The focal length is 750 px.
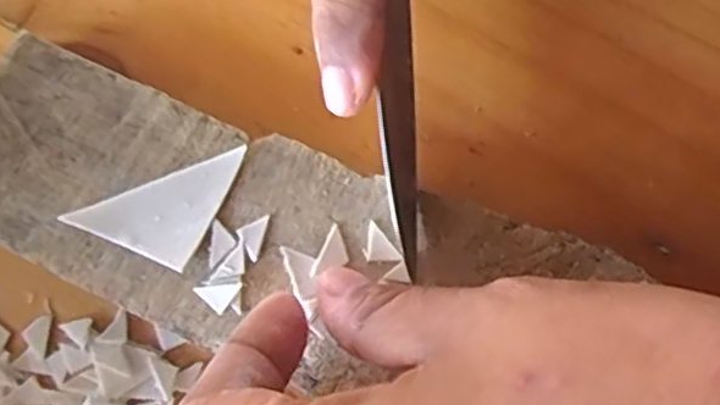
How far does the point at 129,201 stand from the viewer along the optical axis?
0.193m

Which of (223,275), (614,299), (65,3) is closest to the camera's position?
(614,299)

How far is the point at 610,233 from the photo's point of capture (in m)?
0.192

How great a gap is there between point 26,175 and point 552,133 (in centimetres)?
13.6

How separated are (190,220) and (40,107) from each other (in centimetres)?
5.1

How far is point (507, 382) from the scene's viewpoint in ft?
0.353

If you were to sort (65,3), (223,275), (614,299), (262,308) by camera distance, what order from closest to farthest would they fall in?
(614,299)
(262,308)
(223,275)
(65,3)

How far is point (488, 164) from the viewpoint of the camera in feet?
0.654

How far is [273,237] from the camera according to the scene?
0.190 meters

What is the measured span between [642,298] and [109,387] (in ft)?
0.450

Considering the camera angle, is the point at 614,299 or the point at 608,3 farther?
the point at 608,3

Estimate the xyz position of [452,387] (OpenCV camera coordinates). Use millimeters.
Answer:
(14, 27, 111)

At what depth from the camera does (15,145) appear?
201 millimetres

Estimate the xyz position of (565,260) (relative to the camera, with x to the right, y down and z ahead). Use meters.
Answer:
(0.050, 0.014, 0.180)

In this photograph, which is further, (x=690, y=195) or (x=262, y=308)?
(x=690, y=195)

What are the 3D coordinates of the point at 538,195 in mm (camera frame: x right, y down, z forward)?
(47, -2, 196)

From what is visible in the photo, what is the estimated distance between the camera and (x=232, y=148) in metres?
0.194

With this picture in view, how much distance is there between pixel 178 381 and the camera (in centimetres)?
19.8

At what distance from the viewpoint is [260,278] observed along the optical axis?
0.616ft

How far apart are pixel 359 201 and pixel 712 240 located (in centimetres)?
9.2

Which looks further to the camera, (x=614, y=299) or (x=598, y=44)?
(x=598, y=44)

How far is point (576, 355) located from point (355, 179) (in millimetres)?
94

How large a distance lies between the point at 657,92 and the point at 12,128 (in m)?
0.169
